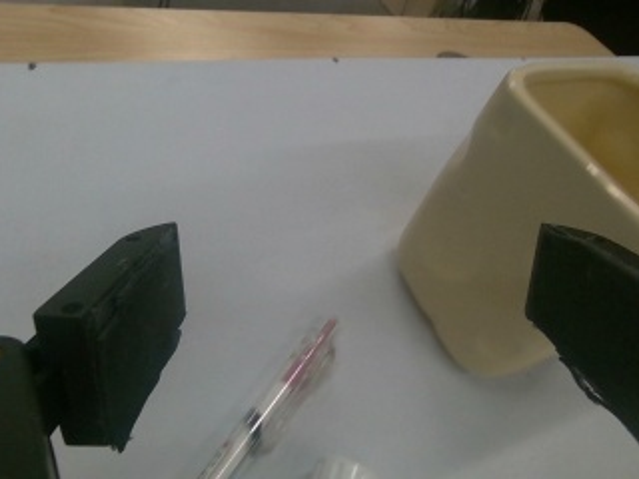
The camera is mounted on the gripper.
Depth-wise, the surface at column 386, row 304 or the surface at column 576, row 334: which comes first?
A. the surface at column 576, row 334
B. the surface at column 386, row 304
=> A
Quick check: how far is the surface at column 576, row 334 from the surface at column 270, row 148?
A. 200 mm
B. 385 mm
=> A
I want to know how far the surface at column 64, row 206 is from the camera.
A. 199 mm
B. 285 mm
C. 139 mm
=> A
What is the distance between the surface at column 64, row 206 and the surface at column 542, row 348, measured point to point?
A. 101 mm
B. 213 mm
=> B
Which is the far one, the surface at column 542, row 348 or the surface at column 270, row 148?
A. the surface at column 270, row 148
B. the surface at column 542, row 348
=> A
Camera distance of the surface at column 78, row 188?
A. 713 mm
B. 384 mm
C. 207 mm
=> C
